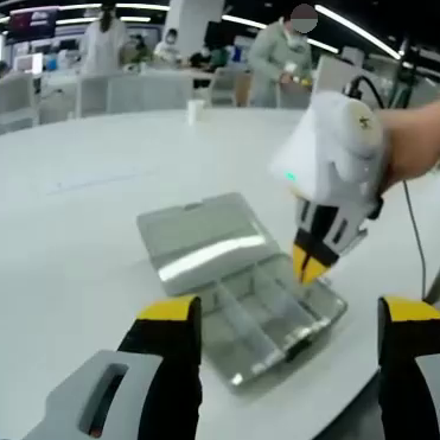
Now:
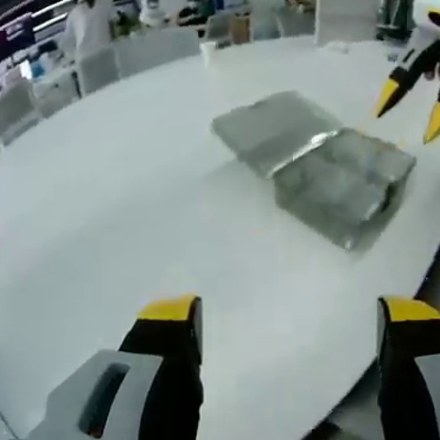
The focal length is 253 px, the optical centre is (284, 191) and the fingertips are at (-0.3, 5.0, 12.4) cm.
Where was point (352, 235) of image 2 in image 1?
[248, 379]
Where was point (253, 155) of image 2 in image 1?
[167, 263]
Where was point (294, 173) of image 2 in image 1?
[208, 294]
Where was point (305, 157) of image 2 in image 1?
[223, 278]
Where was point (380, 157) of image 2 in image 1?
[309, 295]
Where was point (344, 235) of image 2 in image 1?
[238, 377]
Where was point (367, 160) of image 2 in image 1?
[292, 296]
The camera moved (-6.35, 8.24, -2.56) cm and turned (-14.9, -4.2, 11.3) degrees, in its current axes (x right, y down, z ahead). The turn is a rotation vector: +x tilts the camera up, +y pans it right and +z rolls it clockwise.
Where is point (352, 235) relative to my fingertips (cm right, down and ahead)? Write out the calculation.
Same point in image 1: (248, 379)
Lens distortion: too large to triangulate
Estimated depth: about 24.1 cm
Right of the camera: about 6.8 cm
Down from the camera: about 4.3 cm
Offset = (right, down, depth) - fingertips = (6.8, 4.3, 24.1) - (-0.3, 5.0, 12.4) = (7.1, -0.7, 11.7) cm
If I closed now, would that point be between the fingertips? no
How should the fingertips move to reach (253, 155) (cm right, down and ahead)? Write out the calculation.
Same point in image 1: (167, 263)
Lens distortion: too large to triangulate
Estimated depth: about 30.8 cm
Right of the camera = (x - centre x) * depth / focal length = (253 - 284) * 30.8 / 253 = -3.8 cm
Down from the camera = (y - centre y) * depth / focal length = (155 - 191) * 30.8 / 253 = -4.4 cm
Offset = (right, down, depth) - fingertips = (-3.8, -4.4, 30.8) - (-0.3, 5.0, 12.4) = (-3.5, -9.4, 18.4) cm
If I closed now, would that point be between the fingertips? no
